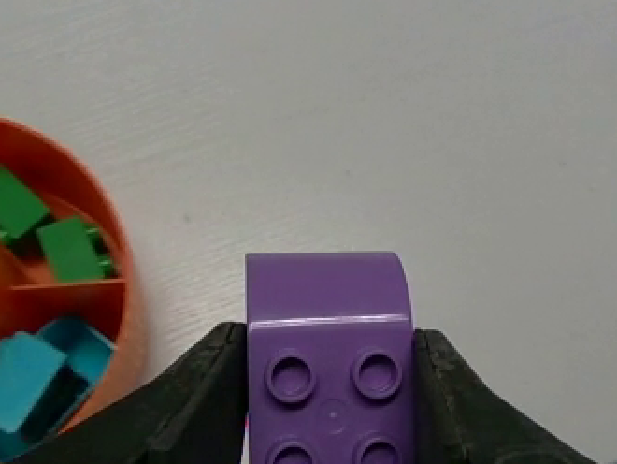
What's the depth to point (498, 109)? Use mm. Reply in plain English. I'd say 431 millimeters.
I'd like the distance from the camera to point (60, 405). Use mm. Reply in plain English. Roughly 274 millimeters from the viewpoint.
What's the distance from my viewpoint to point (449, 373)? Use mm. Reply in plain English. The camera is 112 millimeters from point (449, 373).
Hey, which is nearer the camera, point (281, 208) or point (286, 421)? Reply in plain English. Point (286, 421), I think.
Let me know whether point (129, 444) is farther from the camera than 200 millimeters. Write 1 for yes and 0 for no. 0
